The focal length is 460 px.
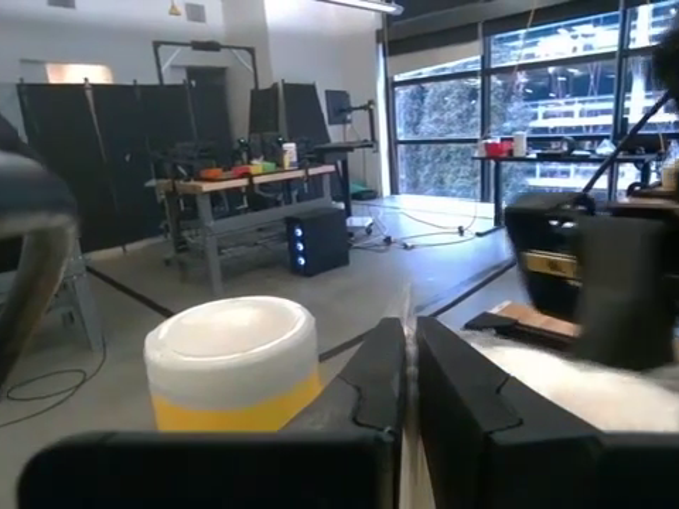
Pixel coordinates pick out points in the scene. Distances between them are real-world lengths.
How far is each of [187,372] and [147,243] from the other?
4.804m

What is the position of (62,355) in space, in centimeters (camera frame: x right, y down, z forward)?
(-162.9, 59.8, 280.4)

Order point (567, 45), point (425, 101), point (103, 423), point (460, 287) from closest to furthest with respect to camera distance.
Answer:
point (103, 423), point (460, 287), point (567, 45), point (425, 101)

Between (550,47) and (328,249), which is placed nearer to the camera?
(328,249)

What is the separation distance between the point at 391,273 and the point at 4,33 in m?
3.739

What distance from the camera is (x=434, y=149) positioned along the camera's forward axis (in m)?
5.378

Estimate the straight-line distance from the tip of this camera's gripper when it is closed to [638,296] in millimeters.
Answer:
69

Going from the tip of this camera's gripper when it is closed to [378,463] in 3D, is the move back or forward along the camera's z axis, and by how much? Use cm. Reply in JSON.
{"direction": "back", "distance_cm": 7.4}

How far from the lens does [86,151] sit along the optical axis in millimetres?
4133

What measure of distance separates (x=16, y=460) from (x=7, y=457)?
0.048 metres

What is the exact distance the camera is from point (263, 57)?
4.844 meters

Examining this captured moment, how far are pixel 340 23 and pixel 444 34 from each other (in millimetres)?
1194

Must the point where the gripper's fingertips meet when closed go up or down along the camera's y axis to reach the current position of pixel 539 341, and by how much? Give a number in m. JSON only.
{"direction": "down", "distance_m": 0.106}

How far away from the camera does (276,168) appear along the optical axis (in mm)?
3816

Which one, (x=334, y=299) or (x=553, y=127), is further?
(x=553, y=127)

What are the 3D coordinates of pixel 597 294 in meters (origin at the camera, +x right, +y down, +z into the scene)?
(0.077, 0.012, 0.131)

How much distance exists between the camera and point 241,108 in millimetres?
4865

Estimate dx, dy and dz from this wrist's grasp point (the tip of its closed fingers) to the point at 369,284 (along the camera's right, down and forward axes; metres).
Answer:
(0.218, 0.210, 3.367)

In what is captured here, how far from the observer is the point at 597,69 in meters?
4.181

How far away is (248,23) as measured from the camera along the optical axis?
15.834ft

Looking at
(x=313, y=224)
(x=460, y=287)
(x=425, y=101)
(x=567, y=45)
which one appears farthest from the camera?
(x=425, y=101)

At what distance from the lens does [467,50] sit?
16.217 feet

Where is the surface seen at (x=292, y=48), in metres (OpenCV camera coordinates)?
(-0.500, -2.209, 4.968)

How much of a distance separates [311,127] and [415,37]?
6.490 ft

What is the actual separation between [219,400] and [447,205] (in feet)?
16.990

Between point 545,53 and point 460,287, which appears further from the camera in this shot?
point 545,53

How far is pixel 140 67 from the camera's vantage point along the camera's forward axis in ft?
14.683
